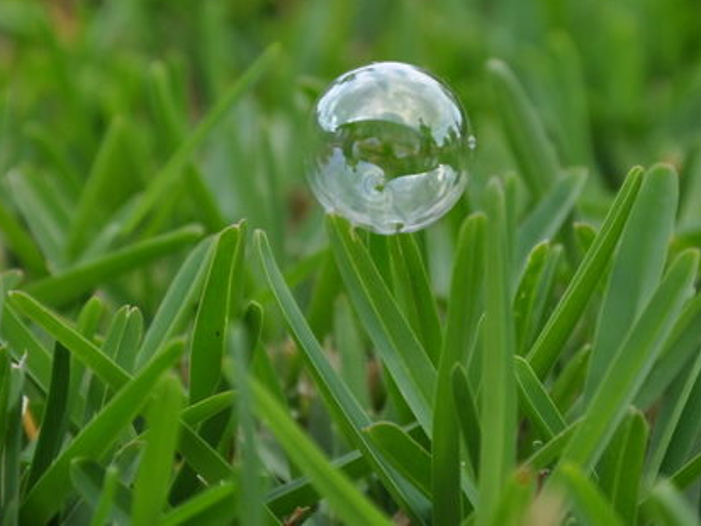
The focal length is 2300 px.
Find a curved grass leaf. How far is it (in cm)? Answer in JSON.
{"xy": [331, 380], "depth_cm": 39.9}
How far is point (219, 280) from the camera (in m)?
0.40
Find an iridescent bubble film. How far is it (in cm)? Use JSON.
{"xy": [389, 148], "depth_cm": 40.7}
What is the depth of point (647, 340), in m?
0.38
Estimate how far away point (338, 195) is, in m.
0.41
